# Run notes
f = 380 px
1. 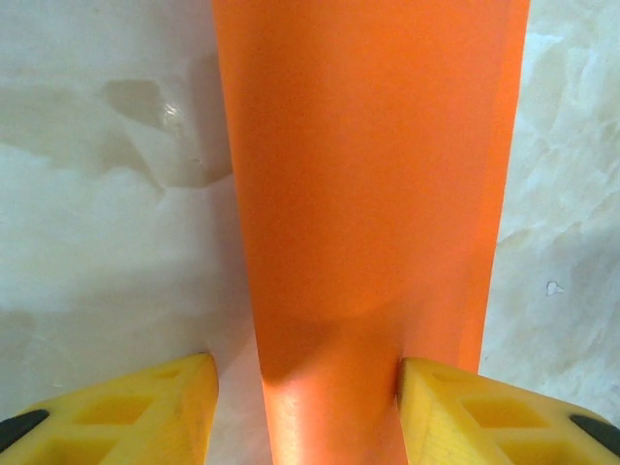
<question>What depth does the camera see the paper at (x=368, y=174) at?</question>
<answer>8.2 cm</answer>
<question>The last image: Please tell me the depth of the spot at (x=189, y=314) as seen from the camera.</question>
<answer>8.6 cm</answer>
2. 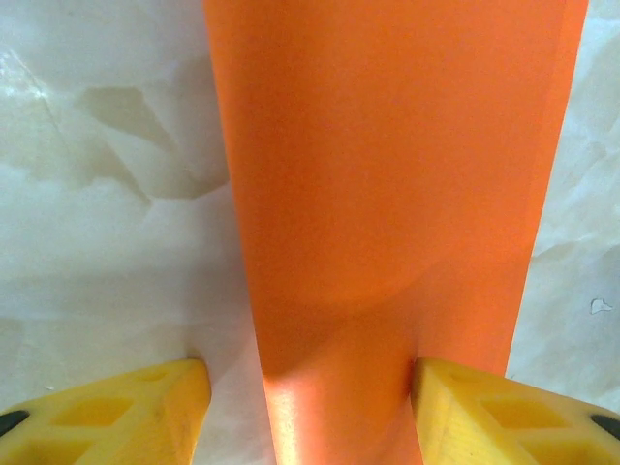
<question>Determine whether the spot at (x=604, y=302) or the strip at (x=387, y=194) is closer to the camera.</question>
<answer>The strip at (x=387, y=194)</answer>
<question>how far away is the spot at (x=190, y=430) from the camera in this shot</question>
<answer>8.4 cm</answer>
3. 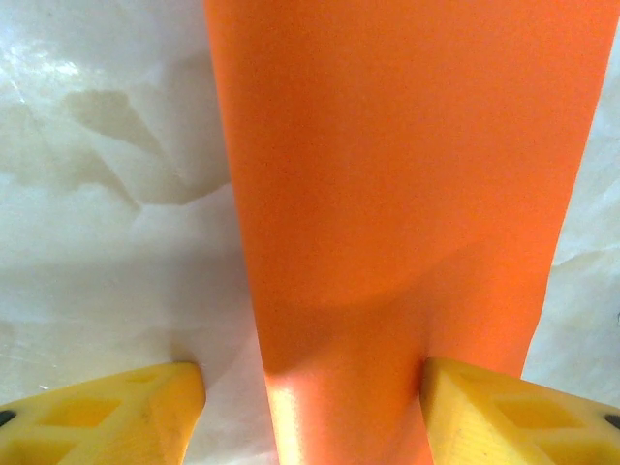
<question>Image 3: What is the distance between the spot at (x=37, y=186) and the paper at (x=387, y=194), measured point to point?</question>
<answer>6.3 cm</answer>
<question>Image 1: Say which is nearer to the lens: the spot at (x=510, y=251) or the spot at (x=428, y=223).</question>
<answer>The spot at (x=428, y=223)</answer>
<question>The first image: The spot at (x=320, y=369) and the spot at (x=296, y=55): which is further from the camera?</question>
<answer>The spot at (x=320, y=369)</answer>
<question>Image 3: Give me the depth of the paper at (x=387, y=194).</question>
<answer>7.6 cm</answer>
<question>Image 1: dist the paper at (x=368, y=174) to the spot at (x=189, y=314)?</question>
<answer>5.1 cm</answer>
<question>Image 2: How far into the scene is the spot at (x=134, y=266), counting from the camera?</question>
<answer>7.6 cm</answer>
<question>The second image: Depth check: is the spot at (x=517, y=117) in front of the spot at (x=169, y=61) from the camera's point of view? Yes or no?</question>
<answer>No</answer>
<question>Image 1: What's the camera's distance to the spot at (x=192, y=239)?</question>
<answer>8.1 cm</answer>
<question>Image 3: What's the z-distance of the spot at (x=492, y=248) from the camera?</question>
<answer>9.5 cm</answer>
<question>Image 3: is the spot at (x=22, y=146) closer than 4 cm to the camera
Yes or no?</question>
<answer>No</answer>
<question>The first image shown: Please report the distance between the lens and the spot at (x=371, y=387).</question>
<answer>9.8 cm</answer>
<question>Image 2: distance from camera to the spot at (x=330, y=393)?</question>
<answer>9.6 cm</answer>
